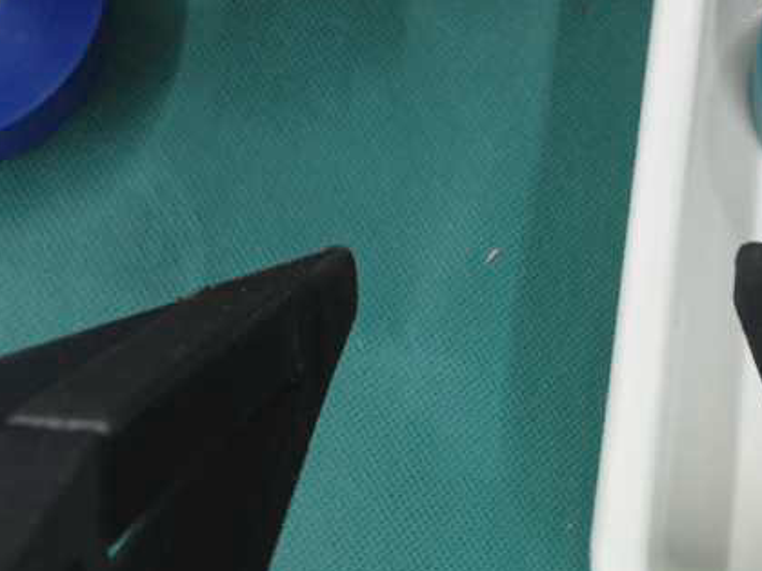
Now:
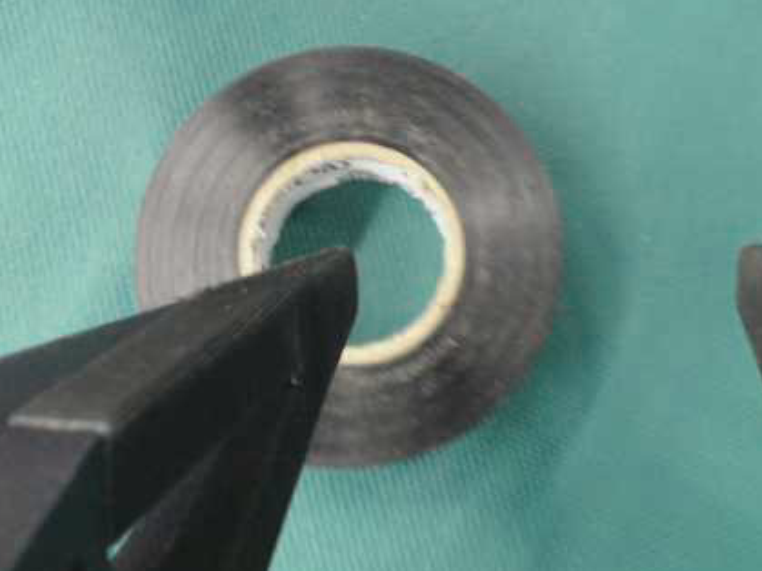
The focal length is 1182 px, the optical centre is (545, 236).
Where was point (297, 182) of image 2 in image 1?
out of view
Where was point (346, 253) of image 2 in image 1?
on the gripper
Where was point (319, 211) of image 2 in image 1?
out of view
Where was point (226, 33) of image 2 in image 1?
out of view
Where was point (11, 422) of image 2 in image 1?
on the gripper
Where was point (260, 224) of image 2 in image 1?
out of view
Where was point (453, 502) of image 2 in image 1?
out of view
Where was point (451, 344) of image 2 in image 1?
out of view
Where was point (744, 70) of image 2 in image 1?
out of view
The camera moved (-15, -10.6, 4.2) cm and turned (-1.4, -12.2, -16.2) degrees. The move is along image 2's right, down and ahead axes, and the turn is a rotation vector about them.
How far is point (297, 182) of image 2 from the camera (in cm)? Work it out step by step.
Same point in image 1: out of view, so can't triangulate
Depth by eye ~ 20.3 cm
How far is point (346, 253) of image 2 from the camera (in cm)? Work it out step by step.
Same point in image 1: it moves with the camera, so can't triangulate
Depth by eye ~ 15.4 cm
